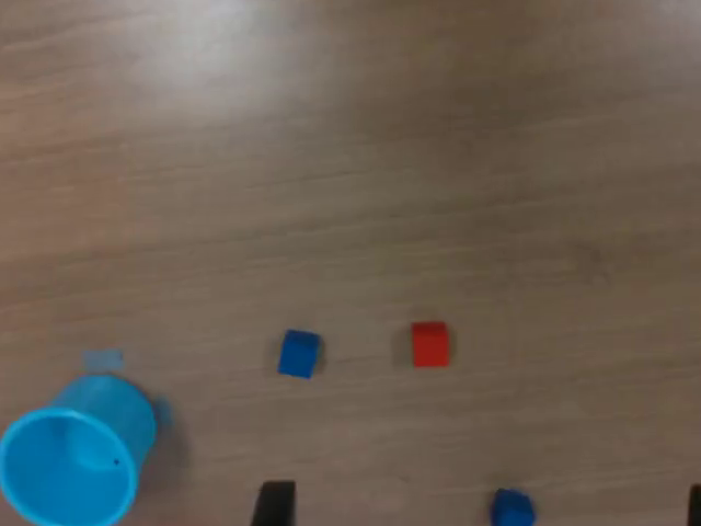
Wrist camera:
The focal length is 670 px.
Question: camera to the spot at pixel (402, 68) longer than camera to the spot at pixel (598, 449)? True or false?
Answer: False.

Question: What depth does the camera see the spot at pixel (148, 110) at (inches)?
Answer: Looks like 18.8 in.

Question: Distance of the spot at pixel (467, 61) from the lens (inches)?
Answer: That's 18.2 in.

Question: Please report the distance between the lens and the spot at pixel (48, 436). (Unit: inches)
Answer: The spot at pixel (48, 436) sits about 20.6 in away.

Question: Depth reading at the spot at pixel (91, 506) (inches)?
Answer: Close to 19.9 in.

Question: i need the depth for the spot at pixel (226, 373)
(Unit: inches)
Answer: The spot at pixel (226, 373) sits about 20.8 in away.

